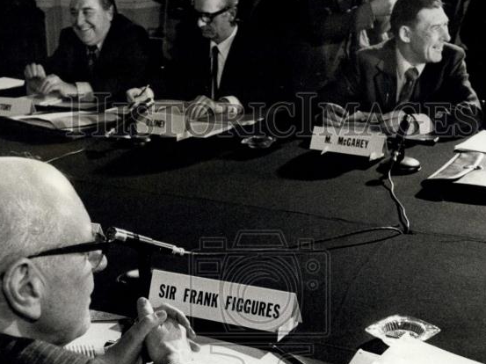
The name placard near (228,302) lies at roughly 6 feet from the camera.
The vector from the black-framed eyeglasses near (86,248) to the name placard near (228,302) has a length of 1 foot.
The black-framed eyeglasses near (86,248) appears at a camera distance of 5 feet.
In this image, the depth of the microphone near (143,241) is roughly 6 feet.
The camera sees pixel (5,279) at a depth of 5 feet.
